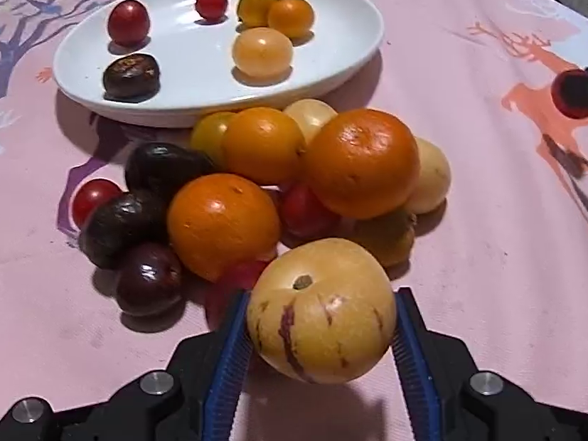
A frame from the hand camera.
Q: Which of the big orange at pixel (360, 166) and the wide white oval plate is at the front, depth-wise? Tell me briefly.
A: The big orange, it seems.
Q: Find the true width of the big orange at pixel (360, 166). Answer in a sentence.
A: My estimate is 44 millimeters.
Q: Tell me the distance between the big orange at pixel (360, 166) and the dark red fruit at pixel (126, 25). Answer in a sentence.
A: I get 264 millimeters.
Q: Which object lies further away from the lens, the dark red fruit at pixel (126, 25) or the dark brown wrinkled fruit at pixel (134, 76)? Answer in a sentence.
A: That's the dark red fruit.
